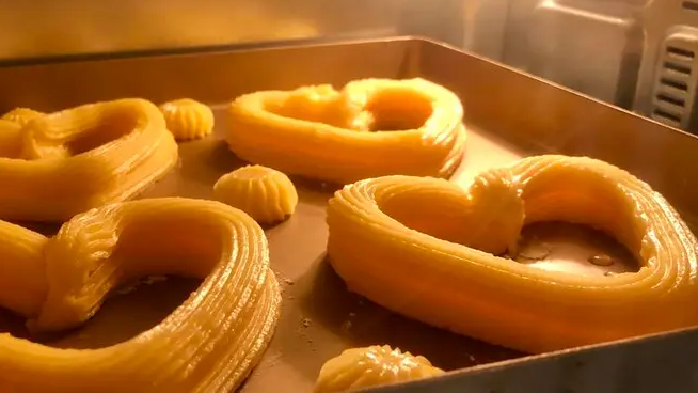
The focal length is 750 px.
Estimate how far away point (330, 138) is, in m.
0.289
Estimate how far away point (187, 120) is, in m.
0.308
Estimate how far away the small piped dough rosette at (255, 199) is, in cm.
25.3
